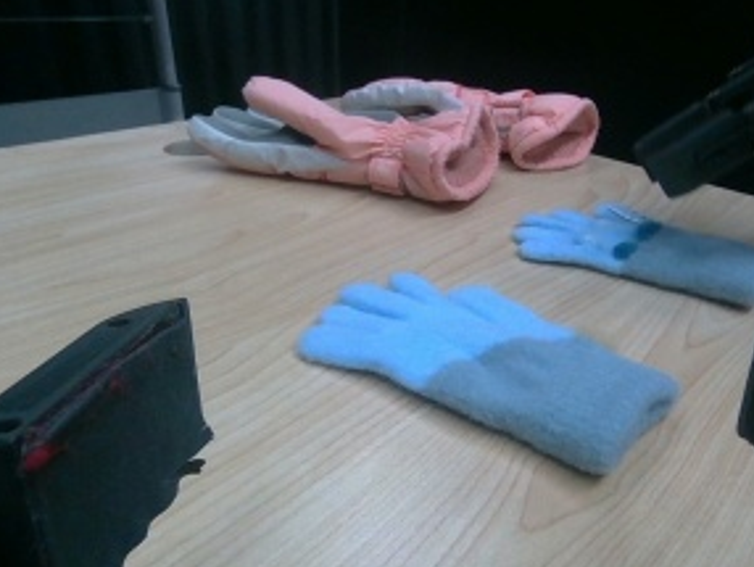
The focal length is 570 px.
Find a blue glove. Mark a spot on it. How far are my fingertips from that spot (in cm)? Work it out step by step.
Where the fingertips would meet: pixel (465, 344), depth ≈ 11.4 cm
Blue glove: pixel (457, 344), depth ≈ 21.5 cm
Ahead = object depth - fingertip depth = 21.5 - 11.4 = 10.1 cm
Right of the fingertips ≈ 0.6 cm
Down from the fingertips ≈ 0.7 cm
Distance = √(ahead² + right² + down²) = √(10.1² + 0.6² + 0.7²) = 10.1 cm
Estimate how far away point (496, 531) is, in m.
0.157
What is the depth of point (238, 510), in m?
0.159
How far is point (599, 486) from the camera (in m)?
0.174
